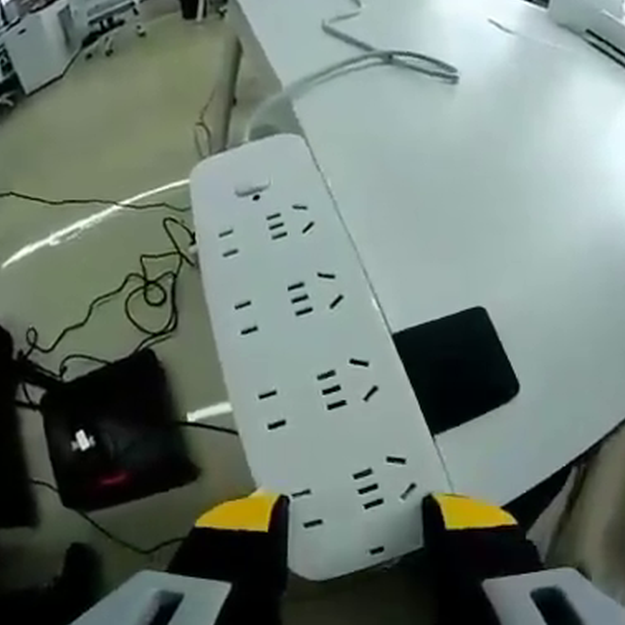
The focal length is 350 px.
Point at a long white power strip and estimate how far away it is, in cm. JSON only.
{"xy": [303, 343], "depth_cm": 14.2}
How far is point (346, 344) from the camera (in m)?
0.14
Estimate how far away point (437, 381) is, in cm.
15.4
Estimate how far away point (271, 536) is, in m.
0.08
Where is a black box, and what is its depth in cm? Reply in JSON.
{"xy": [104, 440], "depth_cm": 70.6}
